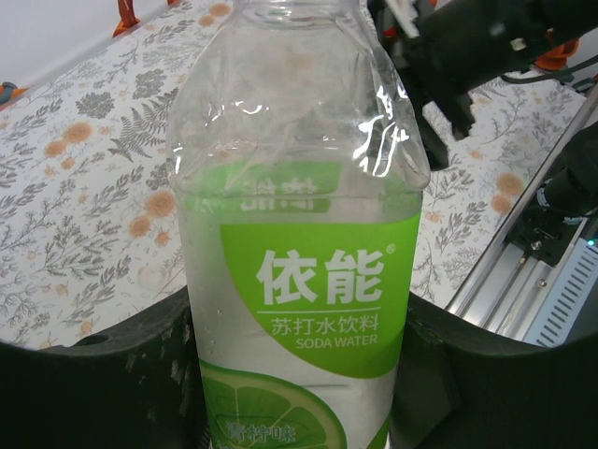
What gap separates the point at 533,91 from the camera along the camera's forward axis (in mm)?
625

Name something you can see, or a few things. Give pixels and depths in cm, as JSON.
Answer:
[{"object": "short bottle", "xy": [299, 282], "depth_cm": 7.5}]

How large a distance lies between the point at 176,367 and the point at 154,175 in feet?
1.618

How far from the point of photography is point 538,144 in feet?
1.884

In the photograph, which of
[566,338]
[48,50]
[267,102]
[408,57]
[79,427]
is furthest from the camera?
[48,50]

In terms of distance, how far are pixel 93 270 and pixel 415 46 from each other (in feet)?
1.462

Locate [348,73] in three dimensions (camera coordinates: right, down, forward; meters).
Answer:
(0.012, -0.033, 0.079)

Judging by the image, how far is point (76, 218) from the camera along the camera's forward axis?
0.499 metres

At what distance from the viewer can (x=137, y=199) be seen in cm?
51.4

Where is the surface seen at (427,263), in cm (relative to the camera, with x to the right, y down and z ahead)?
(17.4, 5.0, 48.1)

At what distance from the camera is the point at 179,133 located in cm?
7.8

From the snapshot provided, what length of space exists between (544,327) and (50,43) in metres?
0.858

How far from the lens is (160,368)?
7.5 centimetres

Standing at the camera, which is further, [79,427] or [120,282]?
[120,282]

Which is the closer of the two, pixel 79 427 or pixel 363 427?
pixel 79 427

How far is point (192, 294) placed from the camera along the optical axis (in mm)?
86

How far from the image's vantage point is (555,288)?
47.0 centimetres

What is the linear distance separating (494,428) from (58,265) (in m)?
0.535
